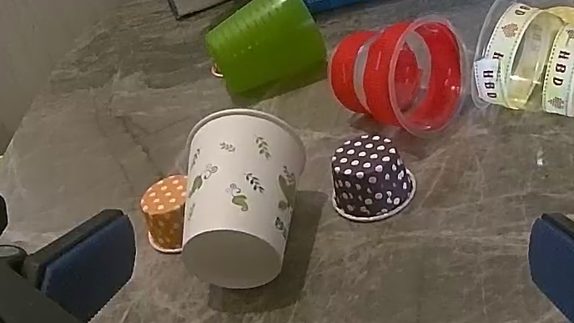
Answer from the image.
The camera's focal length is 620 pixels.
- If the green plastic cup at (268, 42) and the white printed paper cup at (245, 158) were lined up directly in front of the lens without changing how far each is from it, which would stay fully visible, the green plastic cup at (268, 42) or the white printed paper cup at (245, 158)?
= the white printed paper cup
- Suppose one were moved onto the camera's line of sight to the other, both keeping their distances. Which of the white printed paper cup at (245, 158) or the green plastic cup at (268, 42) would be blocked?
= the green plastic cup
- Suppose the image is a map with north at the top. Is the white printed paper cup at (245, 158) north of the green plastic cup at (268, 42)?
= no
